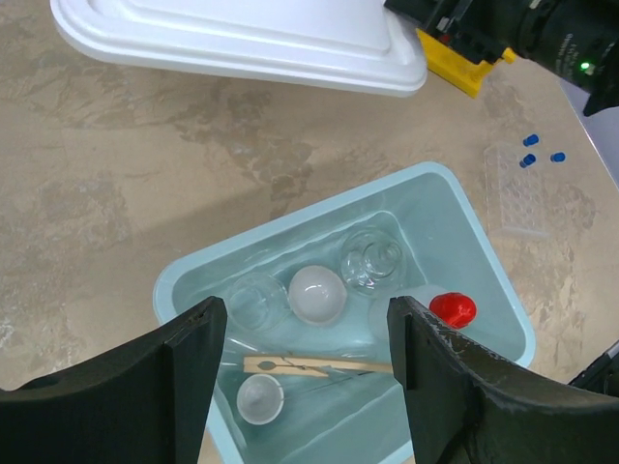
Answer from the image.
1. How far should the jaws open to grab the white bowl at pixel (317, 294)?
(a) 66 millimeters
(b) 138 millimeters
(a) 66 millimeters
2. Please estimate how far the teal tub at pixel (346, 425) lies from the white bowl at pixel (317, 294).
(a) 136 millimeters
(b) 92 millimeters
(a) 136 millimeters
